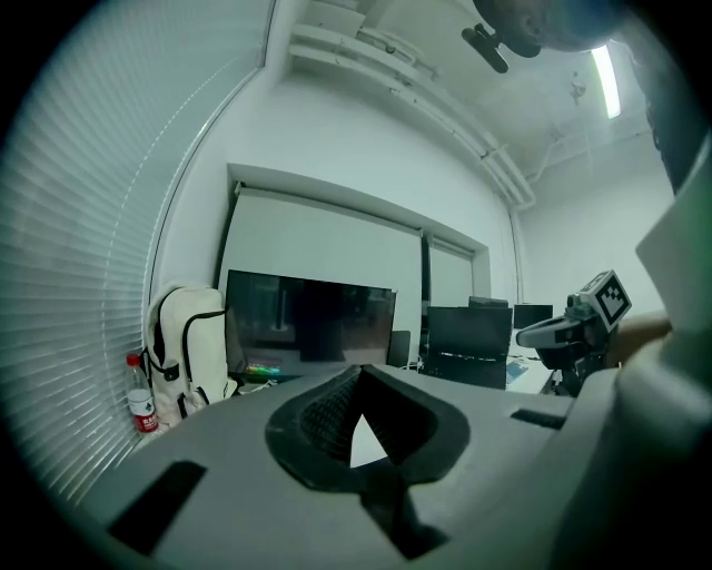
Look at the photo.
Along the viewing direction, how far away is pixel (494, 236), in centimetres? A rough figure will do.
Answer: approximately 163cm
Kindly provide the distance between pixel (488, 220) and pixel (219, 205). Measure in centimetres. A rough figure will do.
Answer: approximately 246cm
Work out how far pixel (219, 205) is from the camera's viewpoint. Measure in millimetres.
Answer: approximately 685mm
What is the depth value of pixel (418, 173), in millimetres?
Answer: approximately 1162mm
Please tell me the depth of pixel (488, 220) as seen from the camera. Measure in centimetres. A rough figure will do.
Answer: approximately 161cm
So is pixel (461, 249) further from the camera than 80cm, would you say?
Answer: yes
